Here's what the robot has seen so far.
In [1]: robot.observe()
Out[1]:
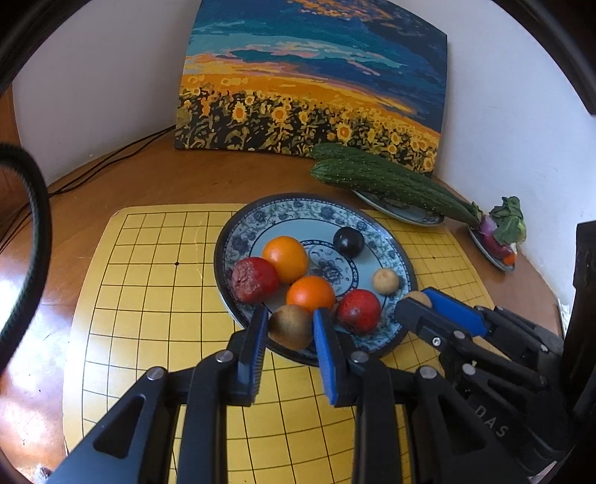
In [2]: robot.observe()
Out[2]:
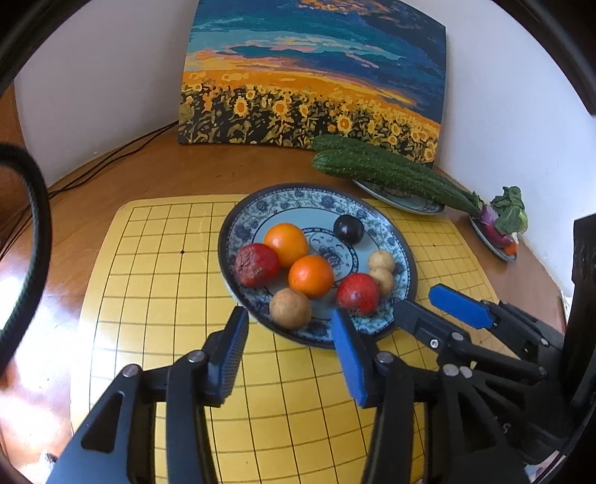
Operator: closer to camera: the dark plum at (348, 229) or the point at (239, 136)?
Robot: the dark plum at (348, 229)
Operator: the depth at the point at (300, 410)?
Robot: 12.0 centimeters
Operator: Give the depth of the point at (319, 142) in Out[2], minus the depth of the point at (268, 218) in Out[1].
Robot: 6.5 centimeters
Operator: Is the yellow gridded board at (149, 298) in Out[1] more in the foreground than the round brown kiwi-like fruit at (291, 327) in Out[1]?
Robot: no
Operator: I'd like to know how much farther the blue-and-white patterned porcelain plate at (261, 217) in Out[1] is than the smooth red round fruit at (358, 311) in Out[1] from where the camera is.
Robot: 7.2 centimeters
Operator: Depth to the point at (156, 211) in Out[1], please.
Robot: 21.0 centimeters
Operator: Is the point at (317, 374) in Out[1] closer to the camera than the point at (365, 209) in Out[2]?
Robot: yes
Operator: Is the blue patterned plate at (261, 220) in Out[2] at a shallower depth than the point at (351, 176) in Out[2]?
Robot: yes
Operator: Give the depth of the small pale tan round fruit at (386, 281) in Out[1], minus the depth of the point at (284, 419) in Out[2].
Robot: 5.8 centimeters
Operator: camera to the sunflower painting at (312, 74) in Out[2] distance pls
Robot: 28.2 centimeters
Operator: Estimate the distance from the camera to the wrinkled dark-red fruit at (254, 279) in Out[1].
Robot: 13.9 centimeters
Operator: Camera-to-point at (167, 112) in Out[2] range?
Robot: 32.8 centimeters
